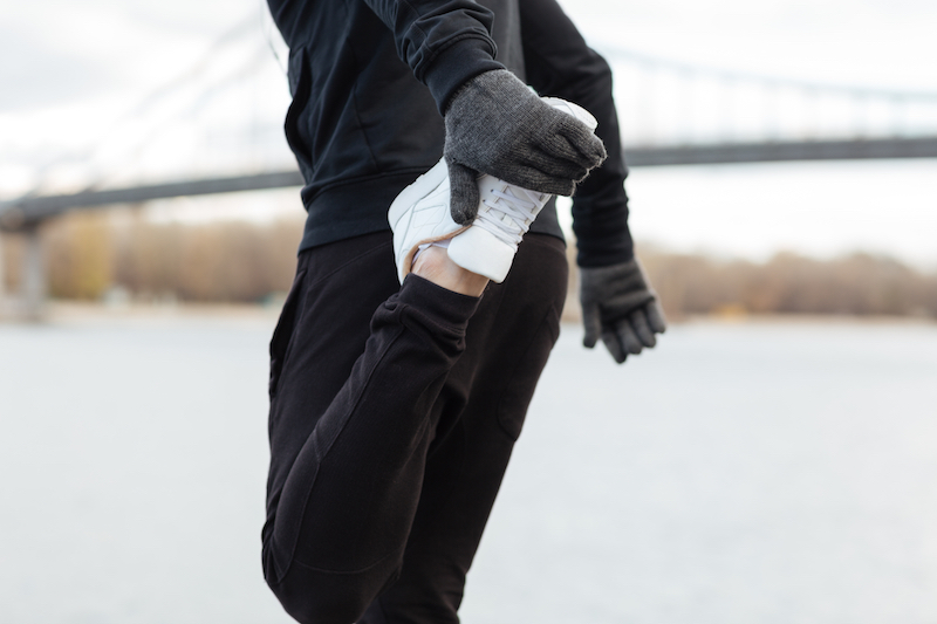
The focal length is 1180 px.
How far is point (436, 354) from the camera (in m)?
1.39
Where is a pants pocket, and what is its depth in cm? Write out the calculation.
Location: (285, 331)
Edges: (271, 398), (301, 269)
Apparent size = √((301 − 271)² + (398 − 269)²) = 132 px
True size ≈ 18.5 cm
Depth = focal length × true size ÷ apparent size = 1180 × 18.5 ÷ 132 = 165.4 cm
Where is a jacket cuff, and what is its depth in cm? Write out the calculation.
Location: (459, 67)
Edges: (431, 93), (490, 40)
Apparent size = √((490 − 431)² + (93 − 40)²) = 79 px
True size ≈ 9.0 cm
Depth = focal length × true size ÷ apparent size = 1180 × 9.0 ÷ 79 = 134.4 cm
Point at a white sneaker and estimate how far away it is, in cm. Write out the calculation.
Location: (488, 224)
Edges: (395, 254), (596, 125)
Apparent size = √((596 − 395)² + (254 − 125)²) = 239 px
True size ≈ 28.2 cm
Depth = focal length × true size ÷ apparent size = 1180 × 28.2 ÷ 239 = 139.2 cm
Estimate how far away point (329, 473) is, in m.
1.43
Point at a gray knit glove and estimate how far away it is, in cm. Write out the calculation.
Location: (512, 142)
Edges: (446, 132), (604, 155)
Apparent size = √((604 − 446)² + (155 − 132)²) = 160 px
True size ≈ 17.9 cm
Depth = focal length × true size ÷ apparent size = 1180 × 17.9 ÷ 160 = 132.0 cm
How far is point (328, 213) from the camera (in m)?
1.60
